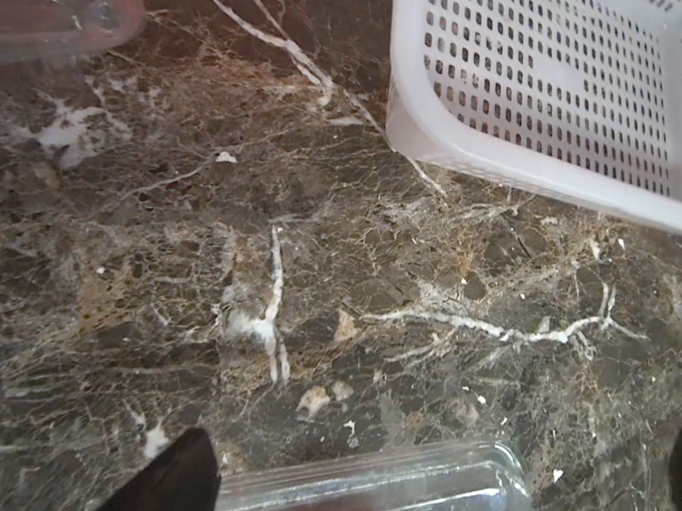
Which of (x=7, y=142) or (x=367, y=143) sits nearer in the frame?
(x=7, y=142)

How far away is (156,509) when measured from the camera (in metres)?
0.090

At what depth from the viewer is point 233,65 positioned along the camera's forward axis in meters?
0.252

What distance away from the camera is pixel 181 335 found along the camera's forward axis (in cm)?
23.3

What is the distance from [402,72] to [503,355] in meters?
0.182

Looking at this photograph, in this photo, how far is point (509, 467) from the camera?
0.276m

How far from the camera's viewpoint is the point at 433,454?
26.2 cm

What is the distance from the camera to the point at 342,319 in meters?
0.256

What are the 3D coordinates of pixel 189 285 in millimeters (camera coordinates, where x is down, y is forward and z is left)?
(11, 236, 66)

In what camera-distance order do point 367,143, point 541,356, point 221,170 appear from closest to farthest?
point 221,170 → point 367,143 → point 541,356

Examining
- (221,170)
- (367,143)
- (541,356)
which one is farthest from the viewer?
(541,356)

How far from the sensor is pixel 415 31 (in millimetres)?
174

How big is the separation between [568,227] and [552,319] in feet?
0.212

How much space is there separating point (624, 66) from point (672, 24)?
0.277 ft

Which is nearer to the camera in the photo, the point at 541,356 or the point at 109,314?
the point at 109,314

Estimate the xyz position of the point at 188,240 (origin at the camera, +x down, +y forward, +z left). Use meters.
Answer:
(-0.008, 0.238, 0.068)

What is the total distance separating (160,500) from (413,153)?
0.695 ft

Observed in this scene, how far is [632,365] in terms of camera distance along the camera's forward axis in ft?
1.037

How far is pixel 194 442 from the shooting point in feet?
0.333

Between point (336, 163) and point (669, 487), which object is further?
point (669, 487)

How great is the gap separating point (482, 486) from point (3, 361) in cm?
22.9

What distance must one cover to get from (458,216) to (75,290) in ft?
0.634

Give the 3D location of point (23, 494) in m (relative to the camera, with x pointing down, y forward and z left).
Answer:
(0.080, 0.213, 0.112)
